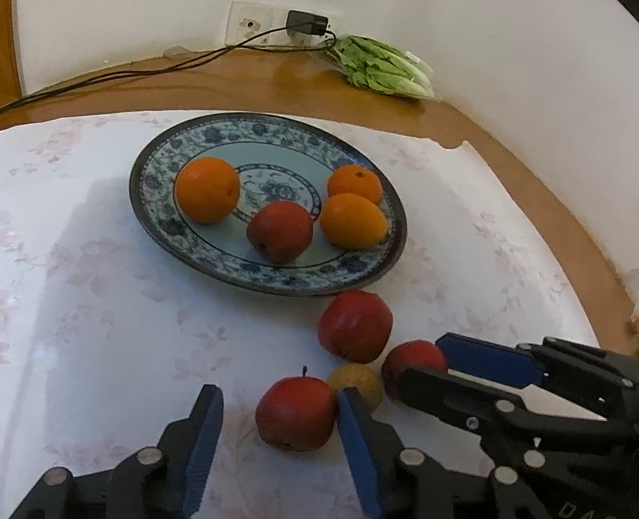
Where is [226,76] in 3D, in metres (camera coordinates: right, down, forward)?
(-0.112, -0.250, 0.373)

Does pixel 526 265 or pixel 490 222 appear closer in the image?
pixel 526 265

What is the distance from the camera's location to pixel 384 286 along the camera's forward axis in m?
0.195

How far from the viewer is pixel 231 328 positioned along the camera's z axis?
144 mm

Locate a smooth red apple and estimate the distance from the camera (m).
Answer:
(297,414), 0.103 m

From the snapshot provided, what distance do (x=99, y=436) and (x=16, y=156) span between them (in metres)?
0.246

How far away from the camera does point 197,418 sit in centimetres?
8.4

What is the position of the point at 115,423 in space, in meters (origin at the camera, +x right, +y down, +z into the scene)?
(-0.080, 0.063, 0.098)

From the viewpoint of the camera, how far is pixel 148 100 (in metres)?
0.287

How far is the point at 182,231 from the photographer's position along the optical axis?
0.530 ft

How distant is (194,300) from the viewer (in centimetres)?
14.6

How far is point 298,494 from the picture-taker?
10.5 centimetres

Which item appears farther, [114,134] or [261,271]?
[114,134]

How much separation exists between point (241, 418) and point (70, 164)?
0.216 meters

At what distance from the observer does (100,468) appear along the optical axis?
3.31 inches

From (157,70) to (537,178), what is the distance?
2.322 ft

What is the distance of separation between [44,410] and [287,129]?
253 mm

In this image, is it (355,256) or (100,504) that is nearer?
(100,504)
